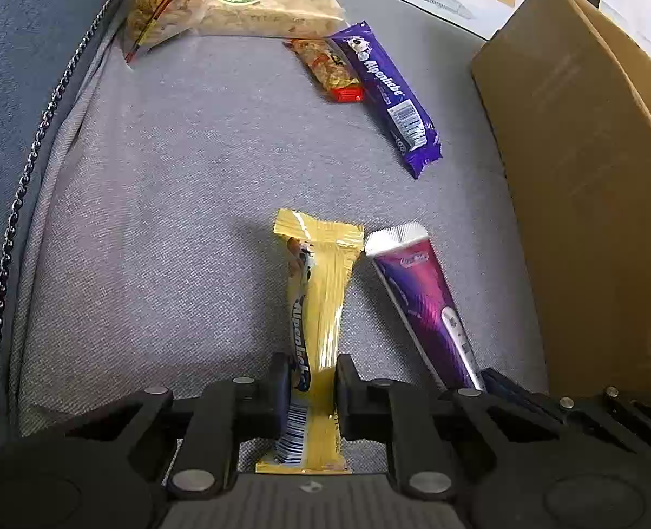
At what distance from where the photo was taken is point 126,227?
16.8 cm

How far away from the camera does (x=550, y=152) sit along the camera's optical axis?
0.791 ft

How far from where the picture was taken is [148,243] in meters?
0.171

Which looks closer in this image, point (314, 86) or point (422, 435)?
point (422, 435)

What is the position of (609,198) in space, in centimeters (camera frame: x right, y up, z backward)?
(16.7, 3.8, -19.1)

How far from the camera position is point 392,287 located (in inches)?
6.91

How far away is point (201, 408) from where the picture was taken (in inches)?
3.34

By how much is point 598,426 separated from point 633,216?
0.390 feet

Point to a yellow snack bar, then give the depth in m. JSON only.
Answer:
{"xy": [317, 299], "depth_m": 0.135}

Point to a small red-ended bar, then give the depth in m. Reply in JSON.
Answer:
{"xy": [328, 66], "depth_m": 0.248}

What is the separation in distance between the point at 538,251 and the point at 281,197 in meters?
0.175

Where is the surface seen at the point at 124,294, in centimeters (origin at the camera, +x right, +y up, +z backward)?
(-8.5, -1.3, -15.5)

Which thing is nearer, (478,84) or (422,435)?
(422,435)

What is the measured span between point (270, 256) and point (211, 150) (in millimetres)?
69

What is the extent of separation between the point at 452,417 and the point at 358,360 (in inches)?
4.08

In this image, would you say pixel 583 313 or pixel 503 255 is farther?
pixel 503 255

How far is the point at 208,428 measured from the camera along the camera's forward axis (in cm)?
7.7

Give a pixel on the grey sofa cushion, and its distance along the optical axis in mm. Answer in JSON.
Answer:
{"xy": [152, 241], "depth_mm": 172}

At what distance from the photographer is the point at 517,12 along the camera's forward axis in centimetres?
27.0

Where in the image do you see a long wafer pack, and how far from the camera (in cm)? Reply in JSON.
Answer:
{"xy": [270, 11], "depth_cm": 23.8}

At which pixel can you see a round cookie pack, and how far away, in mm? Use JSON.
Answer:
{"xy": [162, 7], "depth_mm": 174}

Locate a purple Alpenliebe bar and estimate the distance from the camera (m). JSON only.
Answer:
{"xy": [388, 91], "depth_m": 0.238}

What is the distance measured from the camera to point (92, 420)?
74 millimetres
